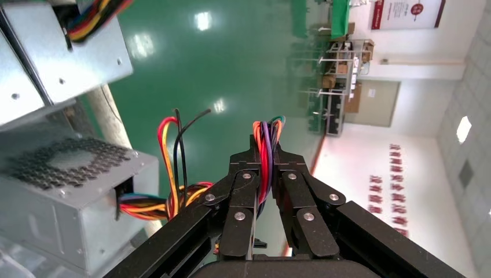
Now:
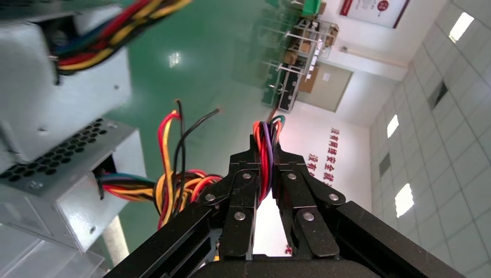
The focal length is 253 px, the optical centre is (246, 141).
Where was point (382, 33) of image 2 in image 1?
[424, 36]
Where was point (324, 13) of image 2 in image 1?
[354, 31]
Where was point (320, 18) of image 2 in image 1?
[351, 38]
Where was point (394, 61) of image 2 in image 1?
[445, 61]
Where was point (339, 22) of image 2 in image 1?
[372, 36]
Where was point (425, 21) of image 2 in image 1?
[473, 11]
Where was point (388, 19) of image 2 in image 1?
[427, 21]
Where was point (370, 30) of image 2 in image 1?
[409, 37]
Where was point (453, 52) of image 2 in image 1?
out of view
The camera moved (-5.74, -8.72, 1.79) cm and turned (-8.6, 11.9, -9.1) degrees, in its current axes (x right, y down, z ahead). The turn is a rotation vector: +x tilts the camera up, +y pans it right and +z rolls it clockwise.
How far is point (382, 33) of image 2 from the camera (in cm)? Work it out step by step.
Same point in image 1: (424, 36)
Lens distortion: small
With the camera's turn undone = (424, 36) rotated by (8.6, -11.9, 9.1) degrees = (379, 29)
Disparity in y = 29 - 33 = -4 px, too small to triangulate
Depth: about 520.5 cm
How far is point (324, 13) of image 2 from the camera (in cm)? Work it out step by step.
Same point in image 1: (354, 31)
Lens distortion: small
With the camera's turn undone = (354, 31) rotated by (8.6, -11.9, 9.1) degrees = (320, 8)
Disparity in y = 8 - 13 = -5 px, too small to triangulate
Depth: about 520.0 cm
